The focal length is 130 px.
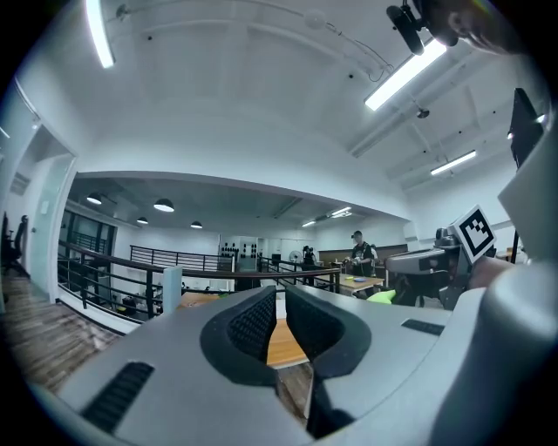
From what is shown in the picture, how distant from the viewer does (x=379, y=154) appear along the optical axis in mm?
2580

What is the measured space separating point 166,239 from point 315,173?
725.6 centimetres

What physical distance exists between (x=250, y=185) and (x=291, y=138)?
121.5cm

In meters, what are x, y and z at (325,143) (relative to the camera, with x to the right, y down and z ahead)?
(0.933, -1.637, 2.410)

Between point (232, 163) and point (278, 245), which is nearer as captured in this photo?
point (232, 163)

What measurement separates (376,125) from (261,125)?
7.455 ft

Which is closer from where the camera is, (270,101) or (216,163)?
(216,163)

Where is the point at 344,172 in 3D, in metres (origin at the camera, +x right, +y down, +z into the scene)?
(1.305, -1.006, 2.432)

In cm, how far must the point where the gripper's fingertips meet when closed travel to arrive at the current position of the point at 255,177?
178.0

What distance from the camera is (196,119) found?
1.577 metres

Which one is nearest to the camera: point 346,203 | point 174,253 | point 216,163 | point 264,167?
point 216,163

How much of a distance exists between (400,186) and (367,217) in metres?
1.918

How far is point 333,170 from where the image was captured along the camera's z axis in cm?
232.4

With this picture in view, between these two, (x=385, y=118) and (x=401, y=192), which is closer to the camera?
(x=385, y=118)

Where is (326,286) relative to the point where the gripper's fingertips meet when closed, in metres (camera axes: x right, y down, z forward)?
(0.709, 0.943, 1.766)

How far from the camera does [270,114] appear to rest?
2.035 m

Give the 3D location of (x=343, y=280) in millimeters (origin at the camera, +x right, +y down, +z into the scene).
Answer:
(1166, 1078, 2209)

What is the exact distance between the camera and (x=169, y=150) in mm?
1375

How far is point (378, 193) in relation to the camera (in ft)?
8.901

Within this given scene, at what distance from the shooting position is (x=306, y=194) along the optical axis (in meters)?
2.021

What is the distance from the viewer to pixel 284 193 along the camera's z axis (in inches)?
79.22

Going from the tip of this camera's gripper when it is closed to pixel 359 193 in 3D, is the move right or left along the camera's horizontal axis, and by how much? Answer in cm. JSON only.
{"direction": "right", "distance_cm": 161.4}

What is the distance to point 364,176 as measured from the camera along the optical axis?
2.666m

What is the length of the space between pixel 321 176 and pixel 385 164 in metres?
2.334

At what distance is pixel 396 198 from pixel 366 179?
1422 millimetres

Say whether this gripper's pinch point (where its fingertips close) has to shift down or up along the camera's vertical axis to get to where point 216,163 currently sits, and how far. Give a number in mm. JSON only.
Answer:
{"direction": "up", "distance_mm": 843}

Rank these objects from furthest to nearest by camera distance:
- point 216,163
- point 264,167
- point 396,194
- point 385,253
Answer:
point 385,253
point 396,194
point 264,167
point 216,163
